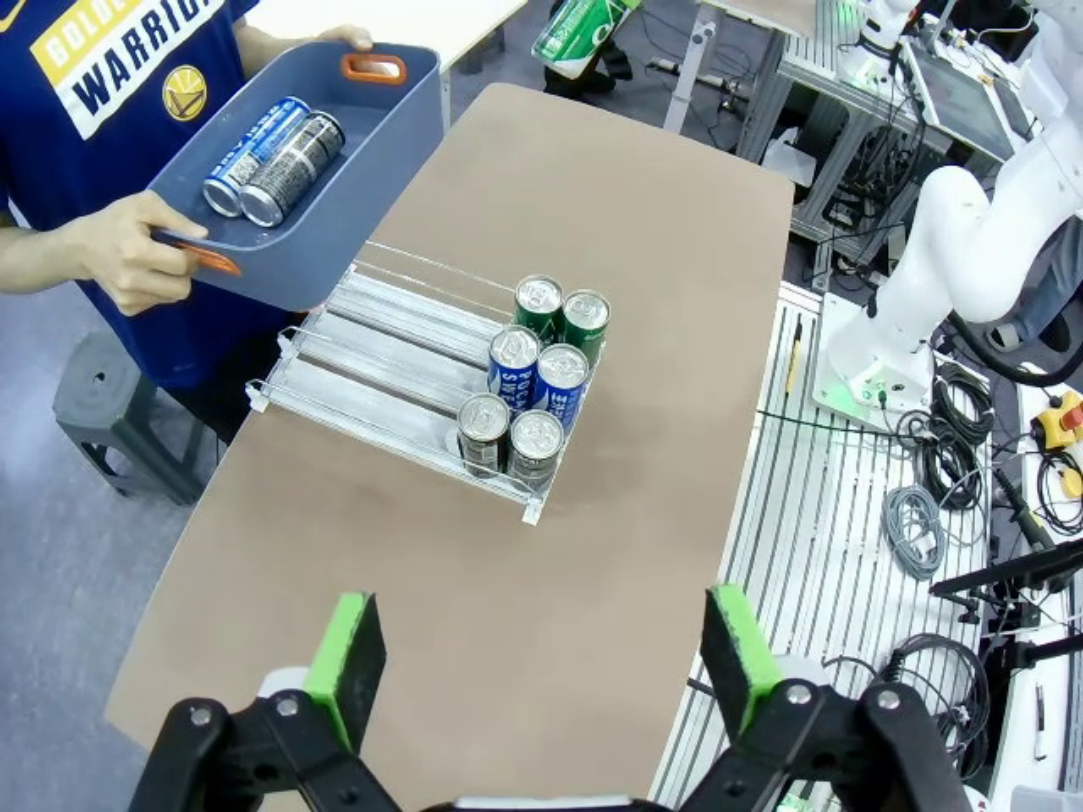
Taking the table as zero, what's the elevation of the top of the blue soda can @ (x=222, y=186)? 31.0 cm
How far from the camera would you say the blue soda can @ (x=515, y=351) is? 60.9 cm
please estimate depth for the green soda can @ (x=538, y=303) 63.6 cm
